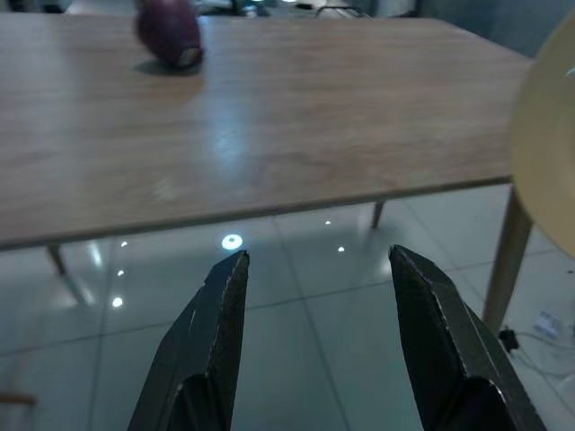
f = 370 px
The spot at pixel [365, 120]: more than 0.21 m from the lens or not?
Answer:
Yes.
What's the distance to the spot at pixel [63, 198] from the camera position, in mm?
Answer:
Depth: 243 mm.
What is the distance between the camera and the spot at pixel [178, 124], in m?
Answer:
I'd say 0.332 m.
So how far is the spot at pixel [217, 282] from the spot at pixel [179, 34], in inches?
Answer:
Around 15.8 in.
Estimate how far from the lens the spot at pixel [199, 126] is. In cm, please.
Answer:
Roughly 33.2 cm from the viewpoint.
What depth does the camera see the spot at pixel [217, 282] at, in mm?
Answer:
88 mm, roughly.
